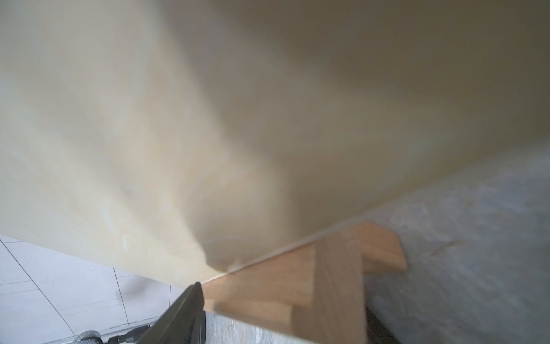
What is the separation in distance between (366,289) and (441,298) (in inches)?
1.18

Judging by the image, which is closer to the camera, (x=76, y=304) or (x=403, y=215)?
(x=403, y=215)

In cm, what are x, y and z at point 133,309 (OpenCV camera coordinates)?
(-40.0, 35.8, 57.8)

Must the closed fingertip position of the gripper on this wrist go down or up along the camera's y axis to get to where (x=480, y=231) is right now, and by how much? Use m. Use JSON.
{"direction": "up", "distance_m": 0.037}

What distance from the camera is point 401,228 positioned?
7.8cm

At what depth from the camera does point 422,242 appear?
0.07m

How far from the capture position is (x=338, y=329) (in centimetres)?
5.5

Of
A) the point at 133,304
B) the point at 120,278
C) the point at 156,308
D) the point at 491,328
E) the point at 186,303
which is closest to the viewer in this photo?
the point at 491,328

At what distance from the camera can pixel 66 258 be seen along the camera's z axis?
38.9 centimetres

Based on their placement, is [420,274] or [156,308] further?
[156,308]

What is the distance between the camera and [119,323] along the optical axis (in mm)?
605

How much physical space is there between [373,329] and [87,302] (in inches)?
27.72

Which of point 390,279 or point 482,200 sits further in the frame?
point 390,279

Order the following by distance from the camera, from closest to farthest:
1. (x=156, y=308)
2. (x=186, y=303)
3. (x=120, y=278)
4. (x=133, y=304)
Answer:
1. (x=186, y=303)
2. (x=120, y=278)
3. (x=133, y=304)
4. (x=156, y=308)

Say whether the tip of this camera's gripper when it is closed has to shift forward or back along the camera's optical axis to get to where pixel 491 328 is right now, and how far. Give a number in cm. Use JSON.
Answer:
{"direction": "back", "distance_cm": 4.0}

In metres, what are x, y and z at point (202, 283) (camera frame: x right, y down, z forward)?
(-0.045, 0.067, 0.135)

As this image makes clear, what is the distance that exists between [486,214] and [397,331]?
5.3cm

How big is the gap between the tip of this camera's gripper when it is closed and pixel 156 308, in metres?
0.70

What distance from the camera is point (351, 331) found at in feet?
0.18

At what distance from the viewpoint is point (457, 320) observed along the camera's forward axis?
6.2cm

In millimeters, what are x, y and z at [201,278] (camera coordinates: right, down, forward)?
(-44, 61, 130)

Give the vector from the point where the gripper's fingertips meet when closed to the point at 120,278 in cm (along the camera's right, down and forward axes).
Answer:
(-35.9, 17.1, 37.6)

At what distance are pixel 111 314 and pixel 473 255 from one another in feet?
2.62

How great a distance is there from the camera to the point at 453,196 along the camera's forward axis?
0.209ft

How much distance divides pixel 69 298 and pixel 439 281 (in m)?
0.71

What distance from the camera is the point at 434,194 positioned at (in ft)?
0.22

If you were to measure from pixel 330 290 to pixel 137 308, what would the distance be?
29.04 inches
